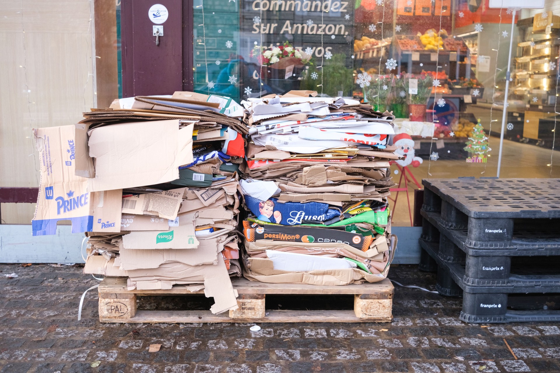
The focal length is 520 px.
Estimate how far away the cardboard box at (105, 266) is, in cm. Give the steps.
Opposite edges: (83, 268), (127, 273)
True span ≈ 31.5 cm
Span in the image = √((127 - 83)² + (273 - 268)²) = 44 px
Depth = focal length · true span / span in the image = 520 · 31.5 / 44 = 372.3 cm
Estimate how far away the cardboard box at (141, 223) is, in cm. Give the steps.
Opposite edges: (121, 222), (168, 222)
True span ≈ 32.1 cm
Span in the image = 168 - 121 = 47 px
Depth = focal length · true span / span in the image = 520 · 32.1 / 47 = 355.1 cm
